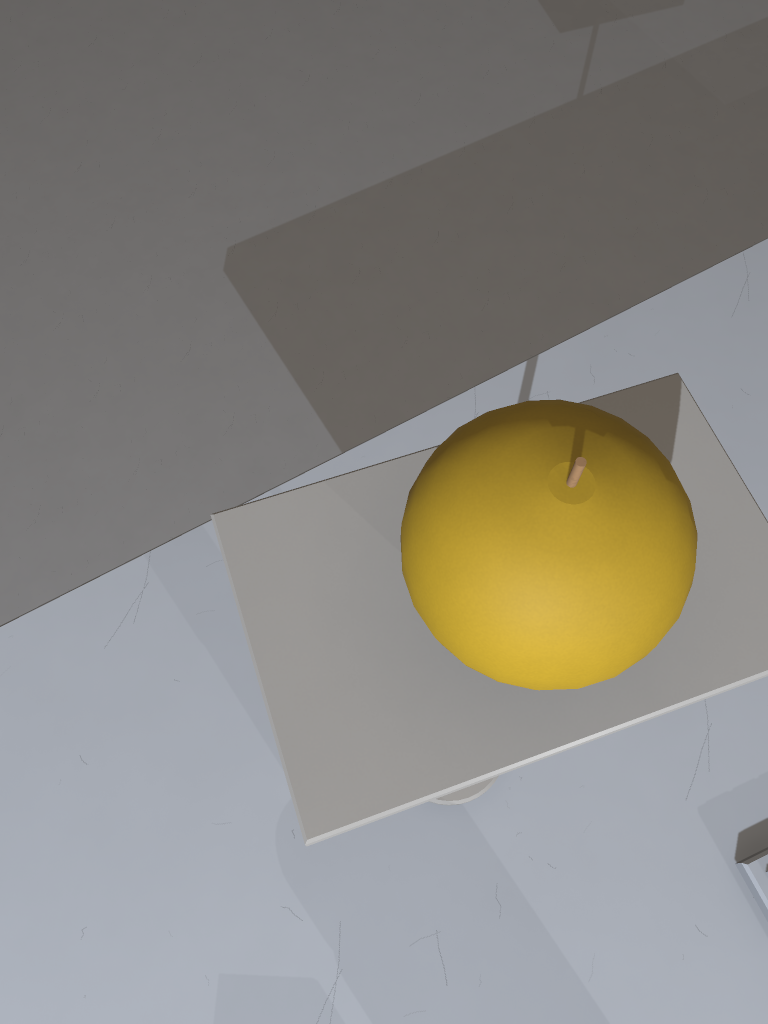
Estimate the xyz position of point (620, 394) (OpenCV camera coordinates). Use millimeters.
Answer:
(83, -41, 292)

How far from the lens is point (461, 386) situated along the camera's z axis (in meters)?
1.512

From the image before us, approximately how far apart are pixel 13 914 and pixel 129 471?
40.09 inches

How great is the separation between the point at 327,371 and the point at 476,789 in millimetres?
1112

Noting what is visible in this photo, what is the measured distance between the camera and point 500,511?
19.5 centimetres

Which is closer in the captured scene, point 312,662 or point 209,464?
point 312,662

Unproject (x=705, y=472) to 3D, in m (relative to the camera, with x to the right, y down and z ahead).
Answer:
(0.108, -0.013, 0.279)

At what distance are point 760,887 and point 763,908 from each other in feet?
0.044

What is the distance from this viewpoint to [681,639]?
254 mm

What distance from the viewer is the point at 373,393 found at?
1.505m

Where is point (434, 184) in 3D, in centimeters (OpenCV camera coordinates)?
(10.5, -68.3, 172.9)

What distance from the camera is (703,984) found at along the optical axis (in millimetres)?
474

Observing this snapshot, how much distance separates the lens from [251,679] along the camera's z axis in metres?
0.549

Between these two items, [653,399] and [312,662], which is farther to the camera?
[653,399]

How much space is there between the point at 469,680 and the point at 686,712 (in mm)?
349

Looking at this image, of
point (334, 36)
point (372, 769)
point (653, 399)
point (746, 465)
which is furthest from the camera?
point (334, 36)

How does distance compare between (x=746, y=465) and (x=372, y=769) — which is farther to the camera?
(x=746, y=465)

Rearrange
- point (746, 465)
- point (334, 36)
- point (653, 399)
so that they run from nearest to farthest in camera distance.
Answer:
point (653, 399) → point (746, 465) → point (334, 36)

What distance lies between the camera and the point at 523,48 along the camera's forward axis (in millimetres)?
1916

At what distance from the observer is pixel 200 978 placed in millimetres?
474

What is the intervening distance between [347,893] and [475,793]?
0.316 ft

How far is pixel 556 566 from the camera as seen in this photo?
0.190m
